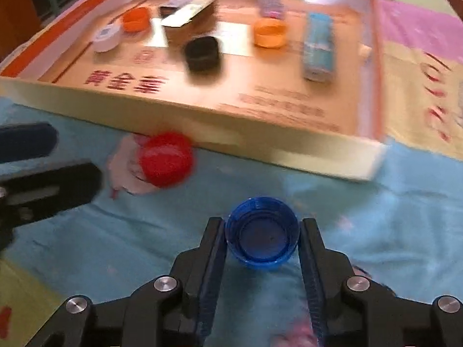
<question>Okay, the black cap at pixel (x=201, y=52) versus the blue cap at pixel (x=263, y=229): which one's closer to the camera?</question>
<answer>blue cap</answer>
<question>width check, the blue cap at pixel (x=263, y=229) vs 0.01 m: is it wider</question>
<answer>Yes.</answer>
<question>Distance of the black cap at pixel (x=201, y=52) relative to the blue cap at pixel (x=263, y=229)? In m, please. A rough figure will do. Just the number.</question>
<answer>0.14</answer>
<question>What is the distance between the camera and the red cap at pixel (x=166, y=158)? In m, please. A rough figure will do. Just the number.</question>
<answer>0.15</answer>
